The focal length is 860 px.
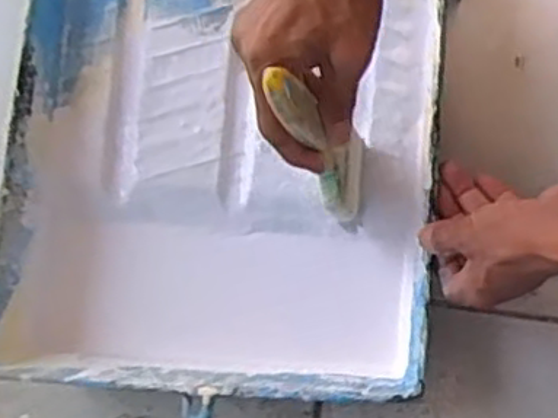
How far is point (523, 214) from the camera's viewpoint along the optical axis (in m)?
0.46

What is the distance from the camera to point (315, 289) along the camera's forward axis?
63.0 cm

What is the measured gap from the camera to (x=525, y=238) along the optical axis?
45.5cm

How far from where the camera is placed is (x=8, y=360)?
0.63 meters

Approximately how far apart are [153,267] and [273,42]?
245mm

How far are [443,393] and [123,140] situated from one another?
0.30 m

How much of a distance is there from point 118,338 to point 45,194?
11.5 centimetres

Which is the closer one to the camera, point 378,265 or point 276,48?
point 276,48

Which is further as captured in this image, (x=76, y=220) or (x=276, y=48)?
(x=76, y=220)

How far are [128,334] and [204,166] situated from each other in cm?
13.1

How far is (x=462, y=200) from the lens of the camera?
567 millimetres

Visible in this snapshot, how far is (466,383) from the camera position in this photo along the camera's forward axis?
2.001 ft

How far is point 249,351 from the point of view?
2.058 ft

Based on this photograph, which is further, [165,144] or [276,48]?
[165,144]

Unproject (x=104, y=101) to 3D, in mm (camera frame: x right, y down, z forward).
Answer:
(-124, -79, 663)

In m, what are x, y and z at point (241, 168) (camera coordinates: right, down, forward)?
(-0.025, -0.030, 0.645)

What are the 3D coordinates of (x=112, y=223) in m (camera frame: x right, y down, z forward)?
(-0.116, 0.011, 0.653)

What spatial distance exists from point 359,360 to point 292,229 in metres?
0.11

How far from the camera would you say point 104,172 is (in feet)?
2.16

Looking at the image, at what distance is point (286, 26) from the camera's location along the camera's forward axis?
17.96 inches

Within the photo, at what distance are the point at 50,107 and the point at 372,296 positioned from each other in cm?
26.9
